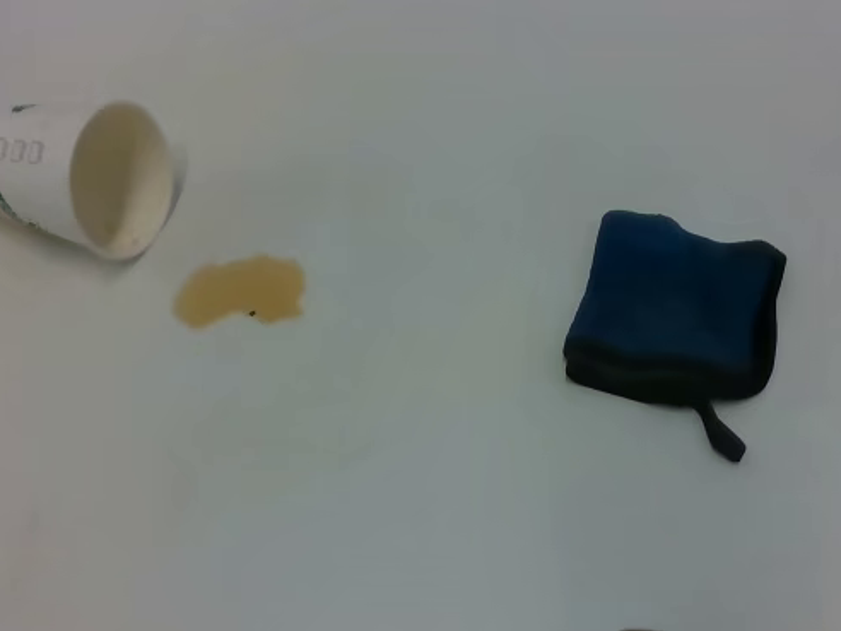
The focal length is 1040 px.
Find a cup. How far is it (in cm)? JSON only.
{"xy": [81, 175], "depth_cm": 57.5}
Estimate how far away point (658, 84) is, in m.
0.675
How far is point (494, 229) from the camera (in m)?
0.615
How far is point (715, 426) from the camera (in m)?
0.524
